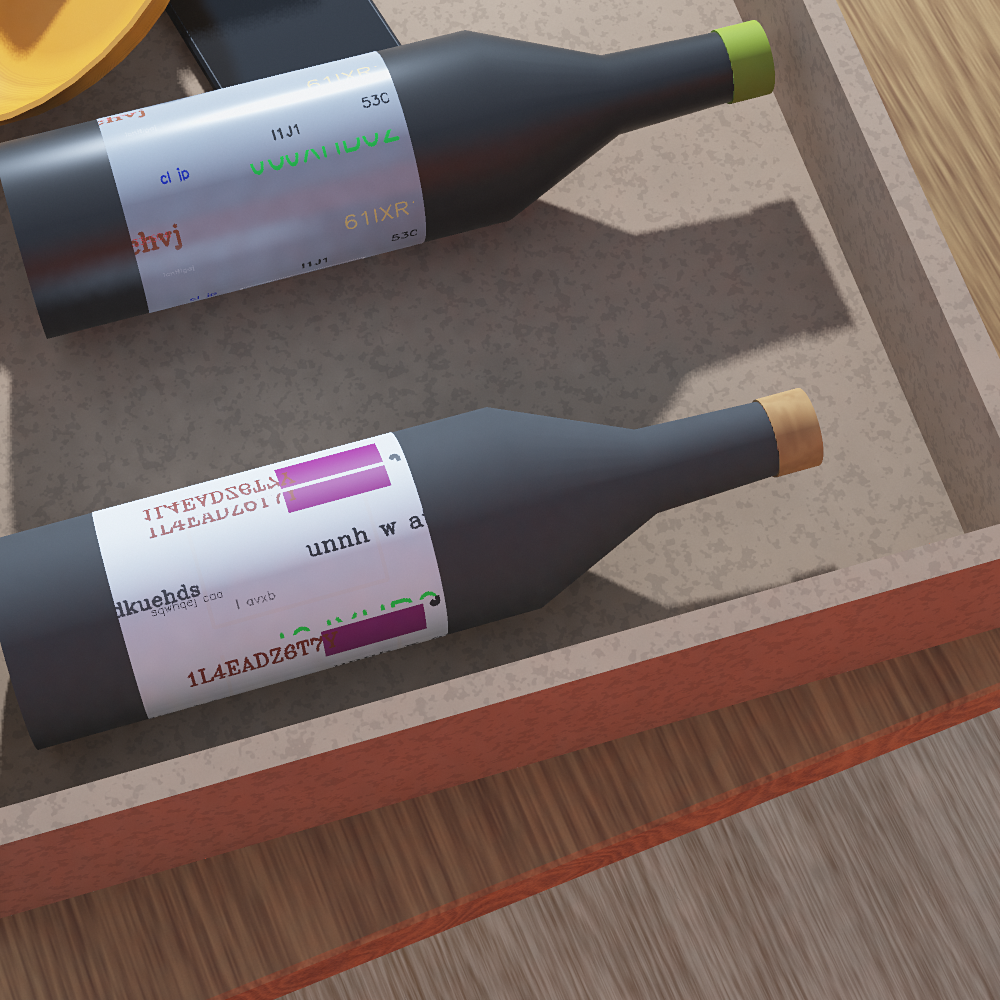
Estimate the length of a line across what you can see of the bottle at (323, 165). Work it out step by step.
Physical size ≈ 30.1 cm
Edge pixels: (18, 242), (771, 53)
Size in the image = √((771 − 18)² + (242 − 53)²) = 776 px
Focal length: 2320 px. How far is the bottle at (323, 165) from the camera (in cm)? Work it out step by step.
Distance = focal length × physical size ÷ size in the image = 2320 × 30.1 ÷ 776 = 90.0 cm
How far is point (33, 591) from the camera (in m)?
0.79
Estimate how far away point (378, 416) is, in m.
0.91
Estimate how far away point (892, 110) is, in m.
0.97
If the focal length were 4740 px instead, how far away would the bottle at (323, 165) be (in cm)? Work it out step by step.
Distance = focal length × physical size ÷ size in the image = 4740 × 30.1 ÷ 776 = 183.9 cm
